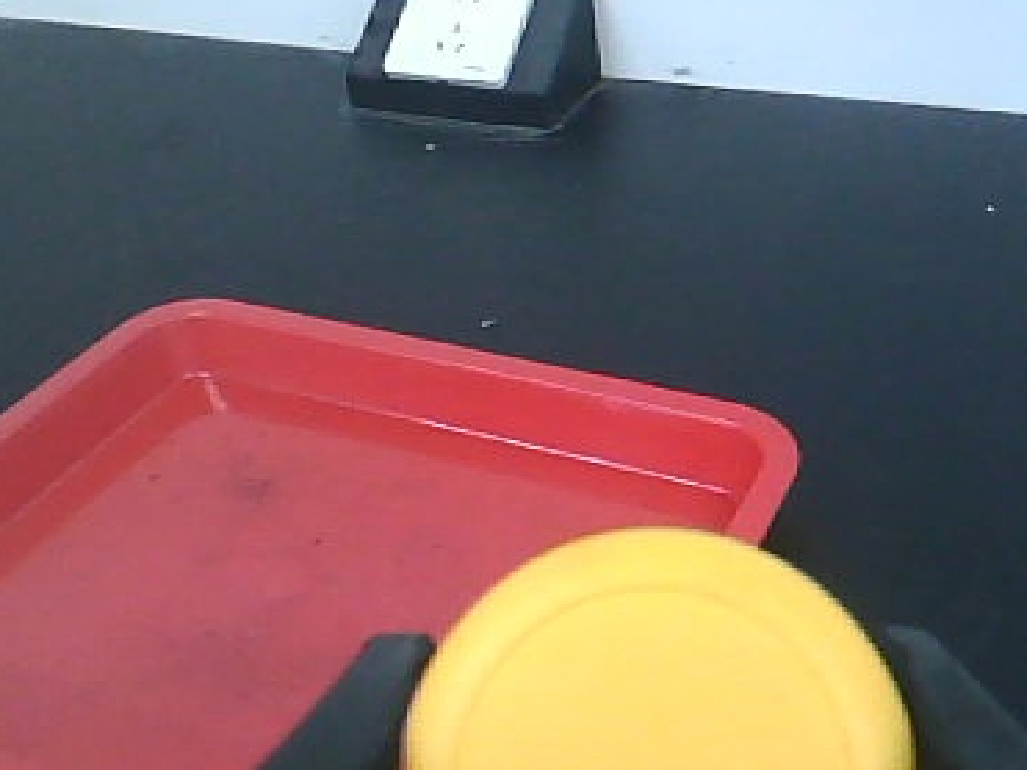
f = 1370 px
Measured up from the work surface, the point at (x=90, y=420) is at 1.5 cm.
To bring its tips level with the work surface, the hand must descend 27.5 cm.
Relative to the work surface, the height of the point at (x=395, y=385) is 1.9 cm.
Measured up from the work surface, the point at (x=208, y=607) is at 0.0 cm.
